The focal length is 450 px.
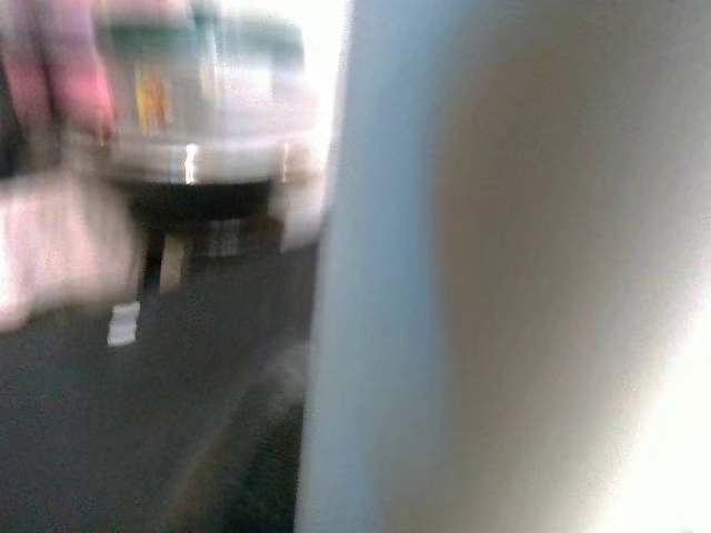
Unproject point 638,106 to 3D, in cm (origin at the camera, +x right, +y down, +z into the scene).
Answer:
(3.0, -1.6, 4.7)

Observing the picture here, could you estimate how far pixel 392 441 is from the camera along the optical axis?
6.6cm

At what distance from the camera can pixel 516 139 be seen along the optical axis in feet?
0.170

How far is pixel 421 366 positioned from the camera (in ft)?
0.205

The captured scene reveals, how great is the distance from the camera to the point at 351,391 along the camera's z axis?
6.6 cm

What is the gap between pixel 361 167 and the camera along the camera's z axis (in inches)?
2.23

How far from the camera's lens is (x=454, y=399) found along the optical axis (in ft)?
0.205

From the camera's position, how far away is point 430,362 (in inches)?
2.44

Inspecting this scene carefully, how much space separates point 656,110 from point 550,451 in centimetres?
4.4

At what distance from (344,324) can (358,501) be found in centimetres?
2.9

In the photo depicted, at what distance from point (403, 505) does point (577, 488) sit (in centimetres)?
2.5

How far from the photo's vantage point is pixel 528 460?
62 mm

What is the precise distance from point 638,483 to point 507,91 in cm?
5.3

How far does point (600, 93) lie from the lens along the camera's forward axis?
0.157ft

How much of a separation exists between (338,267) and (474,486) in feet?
0.122

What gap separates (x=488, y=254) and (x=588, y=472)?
3.3 cm

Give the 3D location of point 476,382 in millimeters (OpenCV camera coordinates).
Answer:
(16, 17, 61)

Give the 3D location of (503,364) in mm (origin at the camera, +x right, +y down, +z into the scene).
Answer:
(20, 14, 60)
